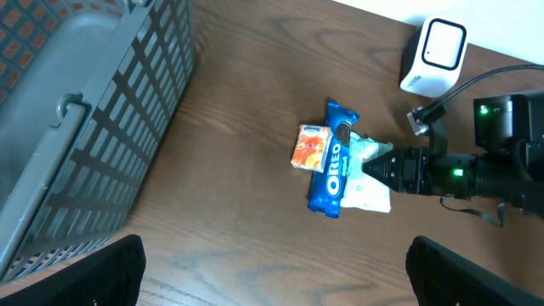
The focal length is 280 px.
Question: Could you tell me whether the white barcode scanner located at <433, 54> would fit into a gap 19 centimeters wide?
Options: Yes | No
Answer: Yes

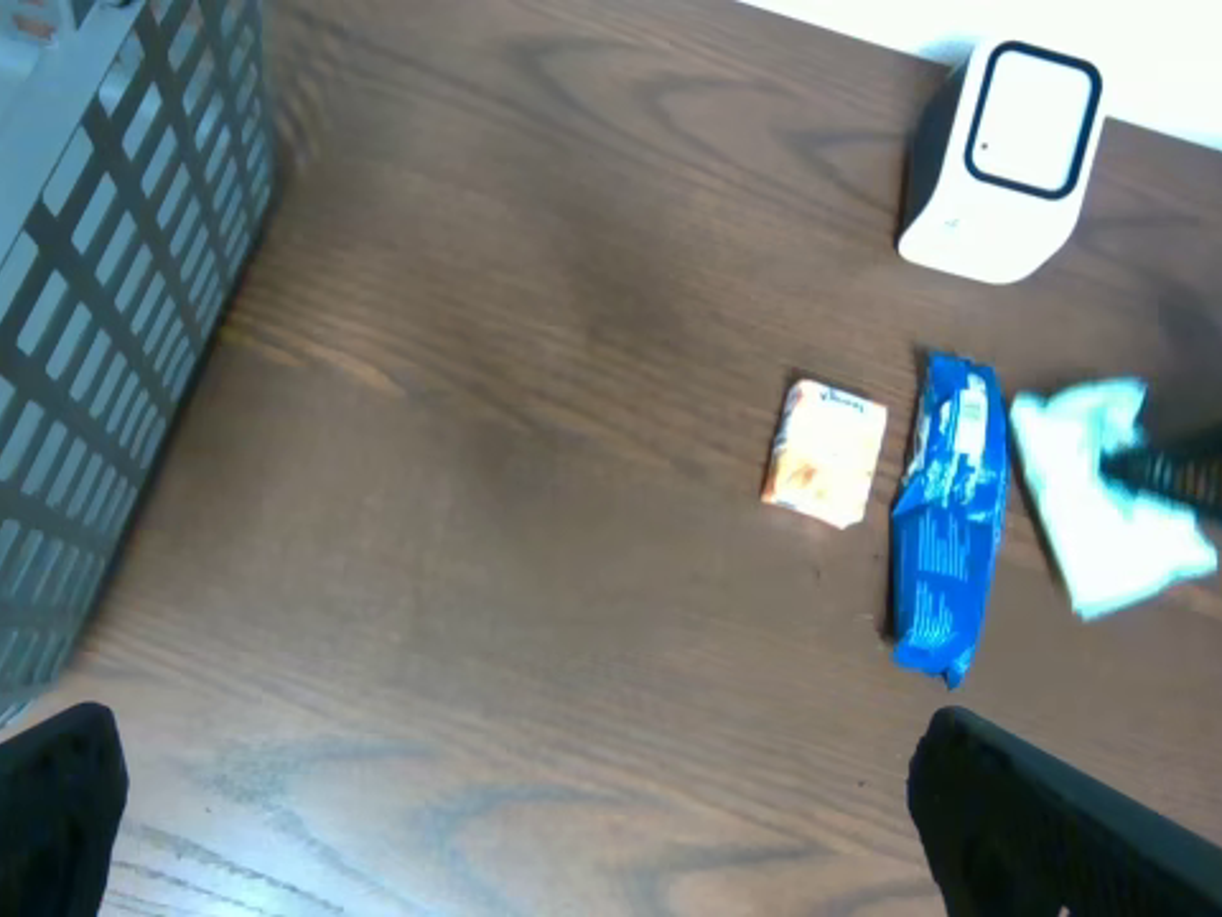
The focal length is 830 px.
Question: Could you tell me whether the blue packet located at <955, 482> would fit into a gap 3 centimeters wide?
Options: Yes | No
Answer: No

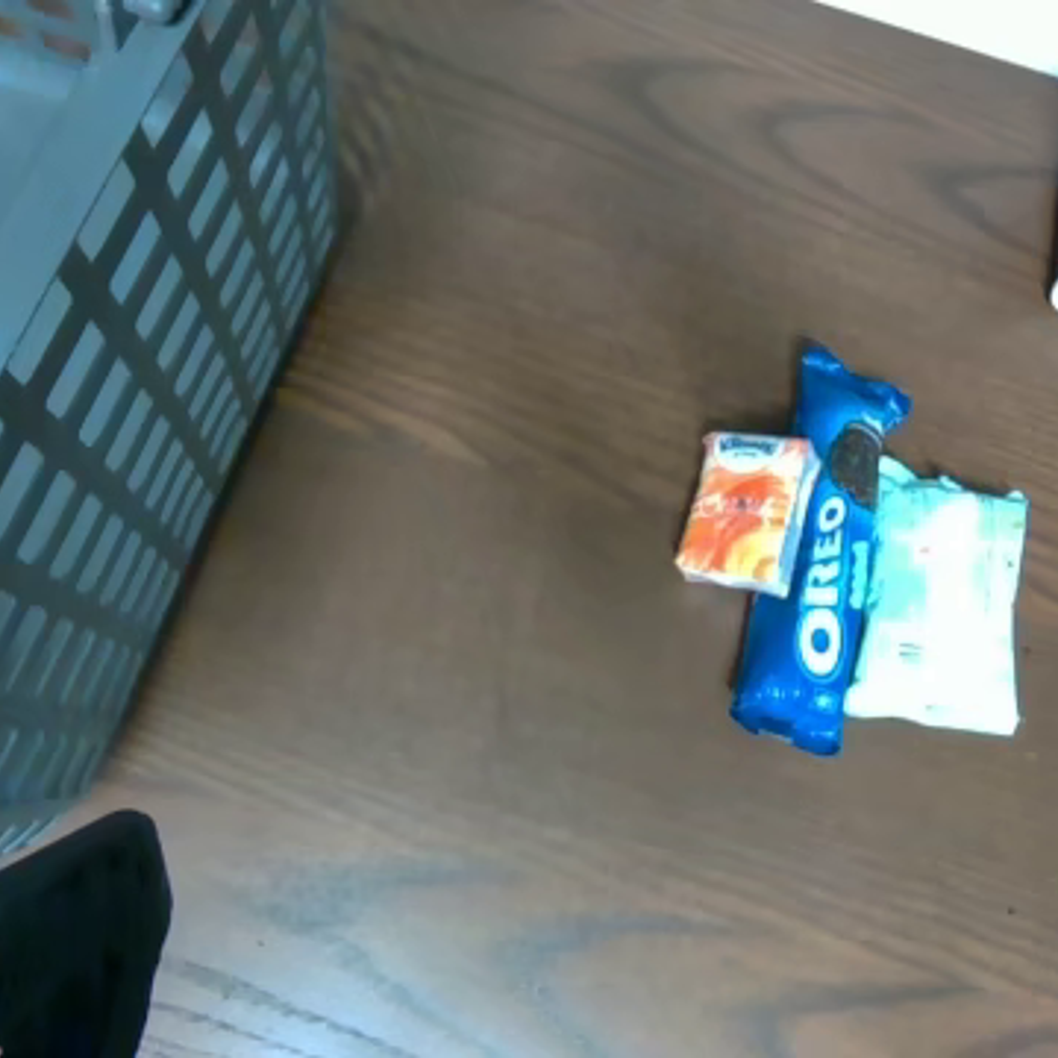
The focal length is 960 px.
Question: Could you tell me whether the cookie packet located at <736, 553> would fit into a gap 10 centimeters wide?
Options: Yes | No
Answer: Yes

